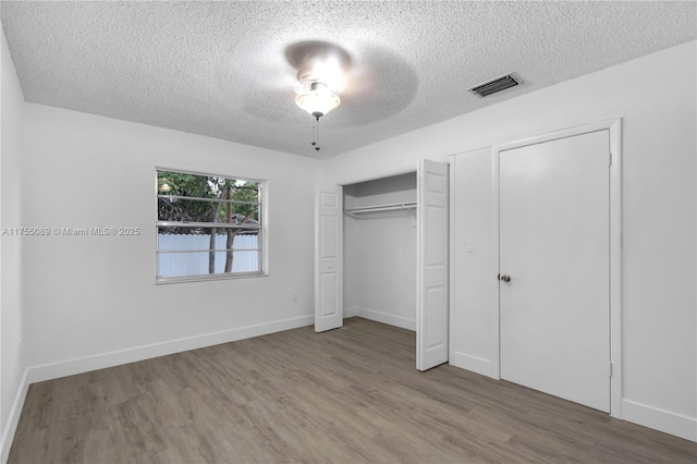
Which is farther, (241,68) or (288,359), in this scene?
(288,359)

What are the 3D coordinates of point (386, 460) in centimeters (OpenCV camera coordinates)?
(23, 140, 205)

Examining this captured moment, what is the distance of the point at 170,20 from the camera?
205 cm

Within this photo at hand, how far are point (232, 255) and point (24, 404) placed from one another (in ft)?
7.95

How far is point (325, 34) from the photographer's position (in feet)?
7.06

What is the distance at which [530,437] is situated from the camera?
229 centimetres

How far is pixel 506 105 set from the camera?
10.6 feet

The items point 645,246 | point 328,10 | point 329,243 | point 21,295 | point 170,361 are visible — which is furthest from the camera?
point 329,243

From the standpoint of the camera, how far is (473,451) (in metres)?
2.14

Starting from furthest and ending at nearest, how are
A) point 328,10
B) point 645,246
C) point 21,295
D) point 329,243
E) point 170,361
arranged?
point 329,243, point 170,361, point 21,295, point 645,246, point 328,10

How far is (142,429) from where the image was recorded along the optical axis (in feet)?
7.83

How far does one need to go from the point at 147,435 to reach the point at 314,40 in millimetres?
2914

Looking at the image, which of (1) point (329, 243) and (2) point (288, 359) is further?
(1) point (329, 243)

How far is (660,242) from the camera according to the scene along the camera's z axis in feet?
7.76

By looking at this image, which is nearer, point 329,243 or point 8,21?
point 8,21

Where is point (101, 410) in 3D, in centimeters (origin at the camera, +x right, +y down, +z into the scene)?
(-195, 141, 265)

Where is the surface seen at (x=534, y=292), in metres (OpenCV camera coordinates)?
(1.67, 0.54, 3.01)

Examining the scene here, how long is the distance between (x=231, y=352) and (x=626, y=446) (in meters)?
3.67

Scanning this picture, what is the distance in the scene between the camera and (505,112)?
10.6ft

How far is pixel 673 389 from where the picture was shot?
230 centimetres

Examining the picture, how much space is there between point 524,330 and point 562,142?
169 centimetres

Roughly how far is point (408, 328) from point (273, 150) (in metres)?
3.31

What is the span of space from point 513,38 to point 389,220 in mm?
3314
